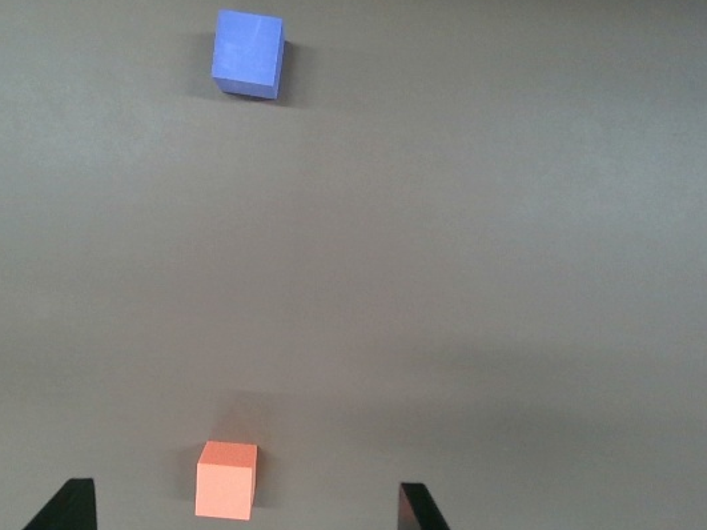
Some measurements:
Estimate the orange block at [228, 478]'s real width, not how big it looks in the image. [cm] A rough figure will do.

~7 cm.

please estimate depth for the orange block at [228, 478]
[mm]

~561 mm.

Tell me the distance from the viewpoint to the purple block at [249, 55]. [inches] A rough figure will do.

~19 in.

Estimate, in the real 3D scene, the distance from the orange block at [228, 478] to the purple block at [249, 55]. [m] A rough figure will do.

~0.43 m.

